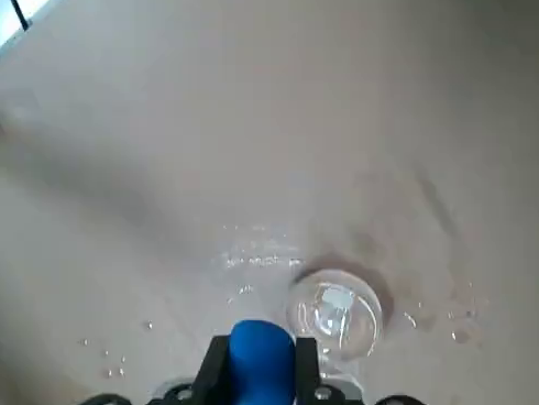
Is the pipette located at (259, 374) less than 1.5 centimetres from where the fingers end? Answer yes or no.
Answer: no
